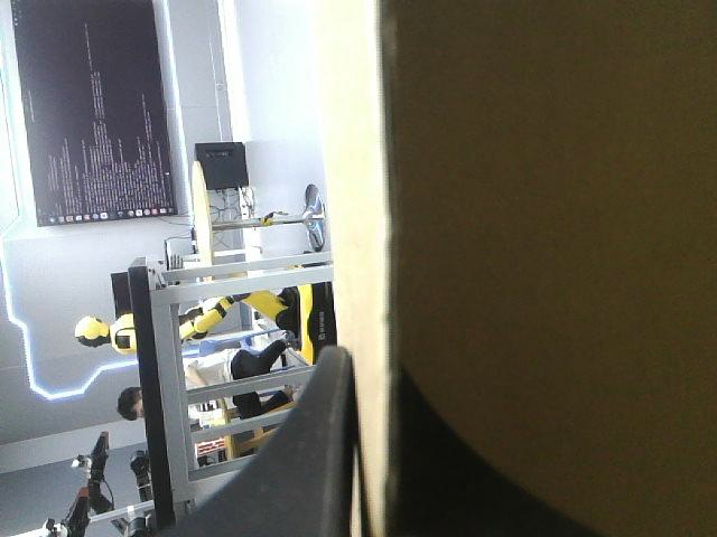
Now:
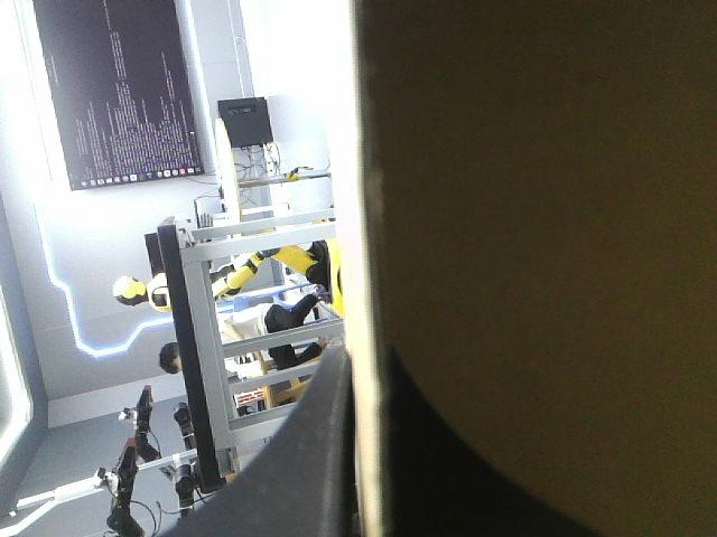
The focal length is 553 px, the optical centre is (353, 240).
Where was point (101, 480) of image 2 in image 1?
[49, 532]
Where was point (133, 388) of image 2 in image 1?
[89, 434]
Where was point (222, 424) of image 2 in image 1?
[181, 474]
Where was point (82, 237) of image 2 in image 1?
[45, 274]
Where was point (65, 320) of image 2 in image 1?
[20, 360]
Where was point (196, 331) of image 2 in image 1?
[161, 375]
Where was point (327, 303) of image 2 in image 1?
[296, 350]
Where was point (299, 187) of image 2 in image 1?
[273, 232]
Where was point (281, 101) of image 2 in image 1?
[259, 146]
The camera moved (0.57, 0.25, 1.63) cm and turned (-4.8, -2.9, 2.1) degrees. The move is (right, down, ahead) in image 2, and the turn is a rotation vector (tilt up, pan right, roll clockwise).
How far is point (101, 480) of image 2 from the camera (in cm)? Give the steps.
Match in image 1: (49, 532)
Lens distortion: small
Corrected for the turn = (49, 532) rotated by (4.8, 2.9, -2.1) degrees = (105, 478)
Parallax in x = 105 − 101 = 4 px, too small to triangulate
Estimated depth ≈ 170.1 cm
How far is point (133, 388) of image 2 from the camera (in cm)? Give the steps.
Match in image 1: (89, 434)
Lens distortion: small
Corrected for the turn = (89, 434) rotated by (4.8, 2.9, -2.1) degrees = (135, 388)
Parallax in x = 135 − 133 = 2 px, too small to triangulate
Estimated depth ≈ 570.9 cm
